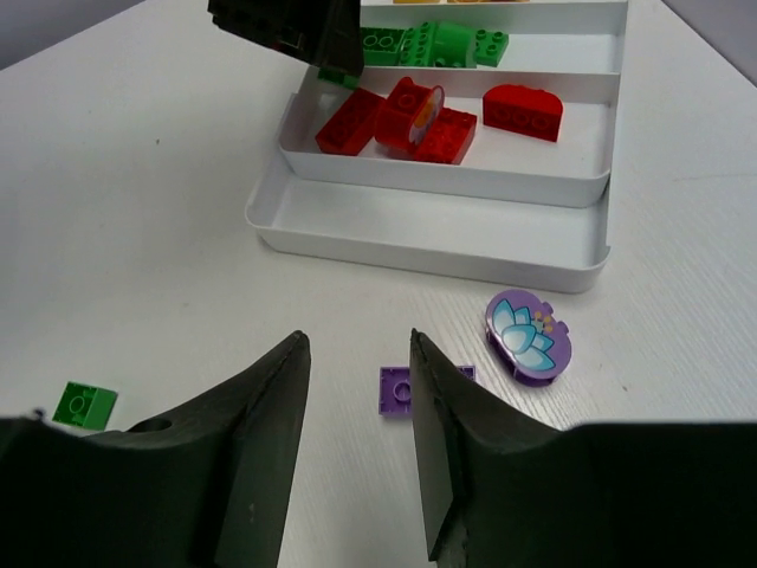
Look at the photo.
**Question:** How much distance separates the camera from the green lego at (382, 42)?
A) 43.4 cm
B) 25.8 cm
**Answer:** A

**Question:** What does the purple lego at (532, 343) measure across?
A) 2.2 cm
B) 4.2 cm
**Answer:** B

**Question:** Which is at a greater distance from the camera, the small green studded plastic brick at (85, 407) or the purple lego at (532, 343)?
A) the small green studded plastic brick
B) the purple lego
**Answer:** A

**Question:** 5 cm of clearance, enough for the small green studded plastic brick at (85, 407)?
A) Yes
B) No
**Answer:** A

